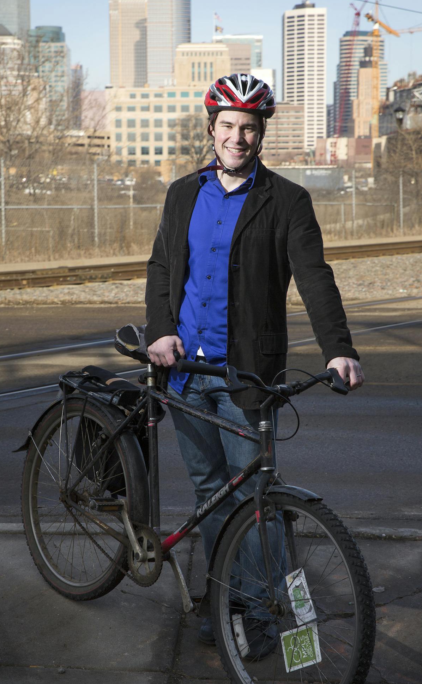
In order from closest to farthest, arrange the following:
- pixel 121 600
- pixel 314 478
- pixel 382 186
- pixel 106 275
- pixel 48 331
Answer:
1. pixel 121 600
2. pixel 314 478
3. pixel 48 331
4. pixel 106 275
5. pixel 382 186

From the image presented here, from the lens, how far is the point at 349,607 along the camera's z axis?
109 inches

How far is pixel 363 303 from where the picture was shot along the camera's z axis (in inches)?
594

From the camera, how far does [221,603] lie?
305 centimetres

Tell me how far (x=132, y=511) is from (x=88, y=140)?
132ft

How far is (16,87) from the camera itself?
33.7m

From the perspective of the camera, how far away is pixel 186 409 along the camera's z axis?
3225 millimetres

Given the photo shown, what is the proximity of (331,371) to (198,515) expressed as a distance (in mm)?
771

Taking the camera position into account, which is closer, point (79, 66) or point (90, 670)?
point (90, 670)

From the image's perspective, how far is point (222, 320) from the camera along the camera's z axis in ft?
10.6

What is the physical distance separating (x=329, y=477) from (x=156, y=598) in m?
1.96

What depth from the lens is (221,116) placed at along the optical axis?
322 centimetres

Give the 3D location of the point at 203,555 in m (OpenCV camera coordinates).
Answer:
(-0.04, 1.01, 4.21)

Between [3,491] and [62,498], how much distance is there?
1.55 m

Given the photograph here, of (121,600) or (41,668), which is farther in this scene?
(121,600)

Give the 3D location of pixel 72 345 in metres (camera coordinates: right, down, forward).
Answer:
(-1.64, 0.04, 10.46)

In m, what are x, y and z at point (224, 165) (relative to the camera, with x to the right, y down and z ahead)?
(0.05, -0.65, 3.24)

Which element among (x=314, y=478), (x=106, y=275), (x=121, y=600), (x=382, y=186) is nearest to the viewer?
(x=121, y=600)

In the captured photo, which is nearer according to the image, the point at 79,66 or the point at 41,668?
the point at 41,668

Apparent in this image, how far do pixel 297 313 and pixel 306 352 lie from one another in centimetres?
375

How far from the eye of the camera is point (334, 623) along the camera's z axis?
2.92 m

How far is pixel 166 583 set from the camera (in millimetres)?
3986

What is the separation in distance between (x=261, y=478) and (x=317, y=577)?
0.43 metres
